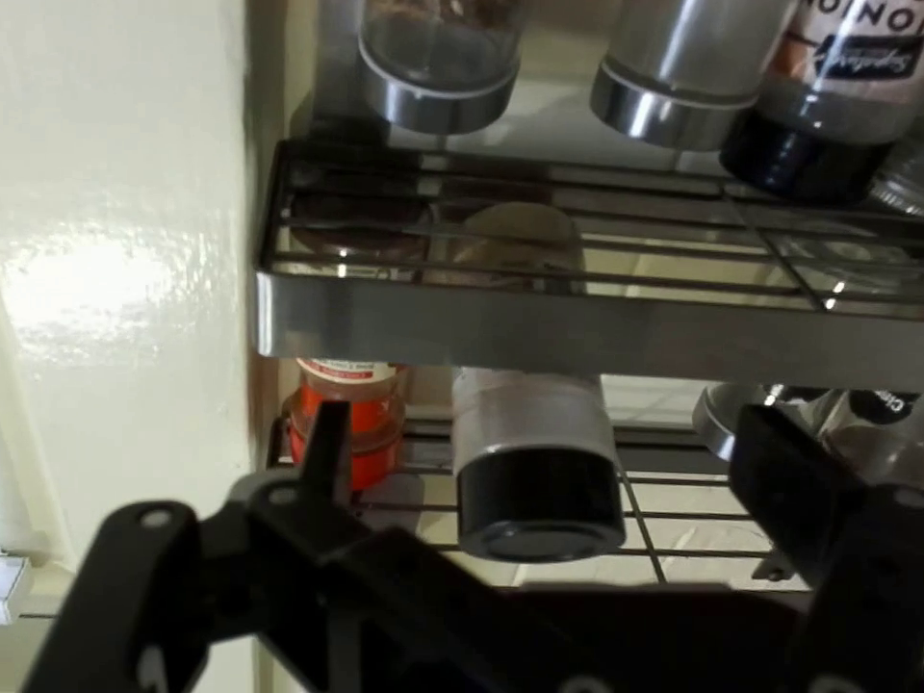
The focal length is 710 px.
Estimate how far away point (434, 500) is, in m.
0.289
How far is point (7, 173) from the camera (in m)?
0.211
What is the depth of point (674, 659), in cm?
8.3
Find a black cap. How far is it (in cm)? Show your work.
Pixel: (538, 494)
Endpoints: (459, 511), (620, 499)
Span in the image = √((620 − 459)² + (511 − 499)²) = 161 px
Real span ≈ 4.1 cm
Distance = focal length × real span ÷ span in the image = 710 × 4.1 ÷ 161 = 18.1 cm
